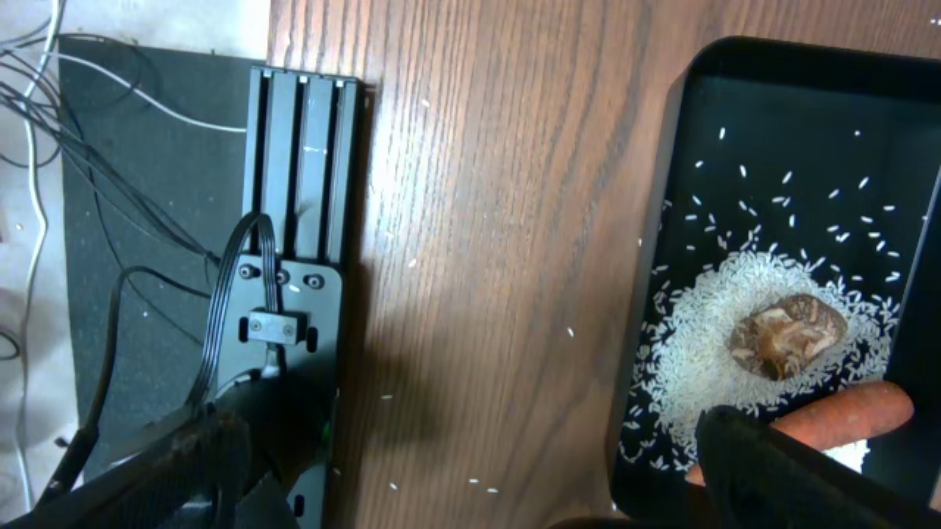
(1) What is the depth gap between the gripper fingertips and the shallow black rectangular tray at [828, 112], along the approach direction only?
A: 5.0 inches B: 3.0 inches C: 8.4 inches D: 1.8 inches
Solution: C
(2) How far does the TCP still need to travel forward to reach the level of the carrot?
A: 11.4 inches B: 5.6 inches
Solution: B
(3) What left-right and up-down translation of the end effector aligns it with the shallow black rectangular tray, leaving depth alone?
A: right: 8.0 inches and down: 1.3 inches B: left: 8.0 inches and up: 1.3 inches C: right: 8.0 inches and up: 1.3 inches D: left: 8.0 inches and down: 1.3 inches
Solution: C
(4) How far do I need to slide sideways to line up with the carrot?
A: right: 9.1 inches B: left: 9.1 inches
Solution: A
